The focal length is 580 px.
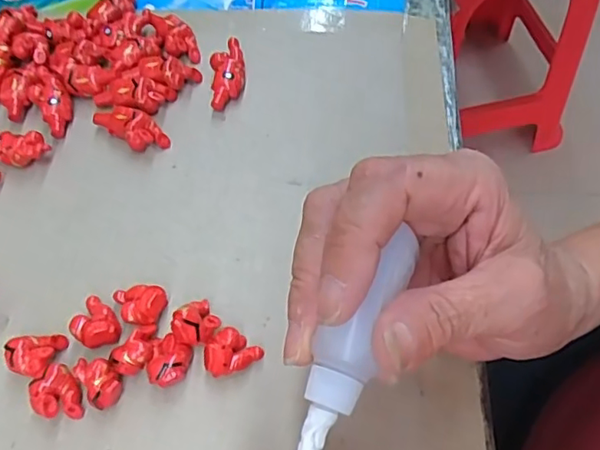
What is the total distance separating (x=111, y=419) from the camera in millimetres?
239

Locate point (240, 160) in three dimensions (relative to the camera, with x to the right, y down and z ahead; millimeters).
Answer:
(-31, -34, 304)

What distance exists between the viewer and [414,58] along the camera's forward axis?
34.6 cm

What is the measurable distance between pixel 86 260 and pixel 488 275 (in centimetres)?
18.9

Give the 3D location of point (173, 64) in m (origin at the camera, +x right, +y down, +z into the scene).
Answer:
(-0.070, -0.089, 0.320)

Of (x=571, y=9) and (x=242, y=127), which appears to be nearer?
(x=242, y=127)

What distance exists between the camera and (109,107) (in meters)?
0.32

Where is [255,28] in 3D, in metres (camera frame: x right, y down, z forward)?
(-0.027, -0.121, 0.352)

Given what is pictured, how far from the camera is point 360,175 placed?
175 mm

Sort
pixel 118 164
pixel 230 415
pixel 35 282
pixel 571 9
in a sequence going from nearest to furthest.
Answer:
pixel 230 415 < pixel 35 282 < pixel 118 164 < pixel 571 9

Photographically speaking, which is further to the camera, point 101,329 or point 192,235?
point 192,235

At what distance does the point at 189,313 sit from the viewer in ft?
0.79

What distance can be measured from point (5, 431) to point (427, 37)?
30.8 cm

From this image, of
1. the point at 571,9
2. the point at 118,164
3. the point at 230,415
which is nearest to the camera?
the point at 230,415

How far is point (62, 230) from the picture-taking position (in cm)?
28.6

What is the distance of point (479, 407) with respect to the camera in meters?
0.25

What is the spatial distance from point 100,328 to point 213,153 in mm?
110

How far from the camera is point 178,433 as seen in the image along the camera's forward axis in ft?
0.78

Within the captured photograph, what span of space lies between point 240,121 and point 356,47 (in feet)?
0.28

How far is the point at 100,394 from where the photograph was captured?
0.762 ft

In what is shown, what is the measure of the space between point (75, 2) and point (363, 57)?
0.610ft

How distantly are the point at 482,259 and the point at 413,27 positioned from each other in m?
0.21

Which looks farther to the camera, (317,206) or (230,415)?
(230,415)
